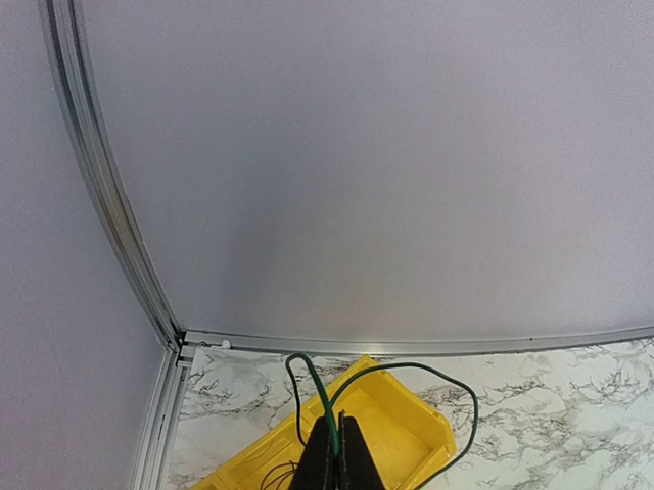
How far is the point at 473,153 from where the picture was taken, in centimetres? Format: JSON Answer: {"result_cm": 31.7}
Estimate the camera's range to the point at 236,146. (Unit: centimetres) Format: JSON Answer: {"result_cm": 31.9}
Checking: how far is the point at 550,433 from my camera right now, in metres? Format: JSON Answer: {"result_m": 0.417}
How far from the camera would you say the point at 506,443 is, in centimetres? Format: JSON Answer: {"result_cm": 41.2}
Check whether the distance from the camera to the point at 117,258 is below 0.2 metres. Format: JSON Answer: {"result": false}
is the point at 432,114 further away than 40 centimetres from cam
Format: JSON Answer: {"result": false}
